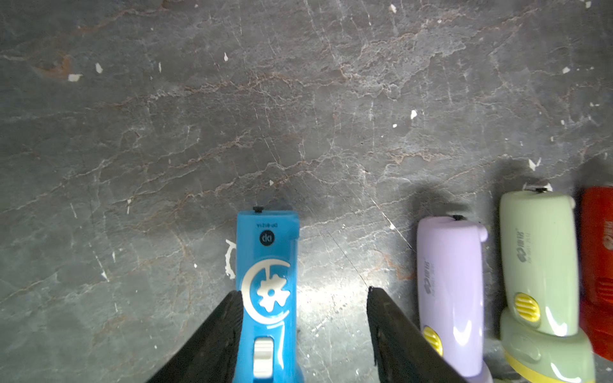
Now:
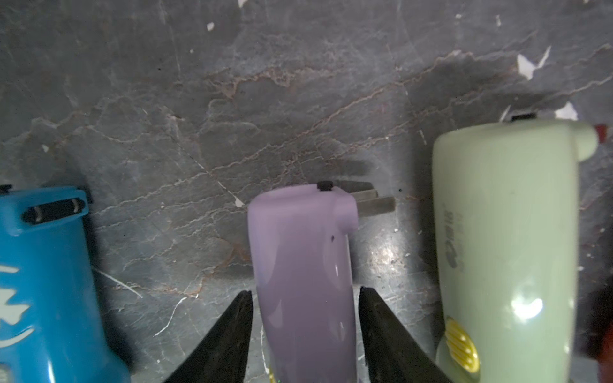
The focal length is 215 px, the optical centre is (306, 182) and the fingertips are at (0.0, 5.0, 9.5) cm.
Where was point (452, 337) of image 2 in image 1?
[521, 303]
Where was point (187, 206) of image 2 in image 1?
[359, 228]
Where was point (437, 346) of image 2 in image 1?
[499, 318]
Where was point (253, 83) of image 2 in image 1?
[412, 157]
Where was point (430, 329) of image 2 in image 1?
[490, 312]
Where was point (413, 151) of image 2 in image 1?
[486, 201]
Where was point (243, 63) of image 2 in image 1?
[408, 146]
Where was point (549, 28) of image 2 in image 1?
[540, 149]
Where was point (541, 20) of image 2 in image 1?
[537, 146]
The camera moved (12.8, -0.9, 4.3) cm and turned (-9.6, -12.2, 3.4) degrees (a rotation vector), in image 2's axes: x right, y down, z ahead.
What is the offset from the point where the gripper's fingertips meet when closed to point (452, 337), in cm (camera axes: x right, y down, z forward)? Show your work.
Same point in image 1: (521, 303)
Lens distortion: small
Without the rotation = (521, 303) rotated by (9.6, 12.2, -3.4) degrees = (620, 270)
Disparity in x = 620 − 452 = 168 px
Pixels from centre = 620 − 306 = 314 px
Depth = (focal length × move right − pixels from centre × move ahead) ÷ disparity = (215 × 12.8 − 314 × 4.3) ÷ 168 = (2752 − 1350.2) ÷ 168 = 1401.8 ÷ 168 = 8.3 cm
Right of the camera ≈ 5.7 cm
Down from the camera ≈ 5.7 cm
From the fingertips = (right, down, depth) − fingertips = (5.7, 5.7, 8.3) − (0.0, 5.0, 9.5) = (5.7, 0.7, -1.2) cm
Would closing now pinch that exact spot? no
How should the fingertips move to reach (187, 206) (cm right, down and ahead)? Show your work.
Same point in image 1: (359, 228)
Lens distortion: small
Without the rotation = (359, 228) rotated by (9.6, 12.2, -3.4) degrees = (411, 189)
Disparity in x = 411 − 187 = 224 px
Pixels from centre = 411 − 306 = 105 px
Depth = (focal length × move right − pixels from centre × move ahead) ÷ disparity = (215 × 12.8 − 105 × 4.3) ÷ 224 = (2752 − 451.5) ÷ 224 = 2300.5 ÷ 224 = 10.3 cm
Right of the camera = (x − centre x) × depth ÷ focal length = (187 − 306) × 10.3 ÷ 215 = -5.7 cm
Down from the camera = (y − centre y) × depth ÷ focal length = (206 − 182) × 10.3 ÷ 215 = 1.1 cm
From the fingertips = (right, down, depth) − fingertips = (-5.7, 1.1, 10.3) − (0.0, 5.0, 9.5) = (-5.7, -3.9, 0.8) cm
Would closing now pinch that exact spot? no
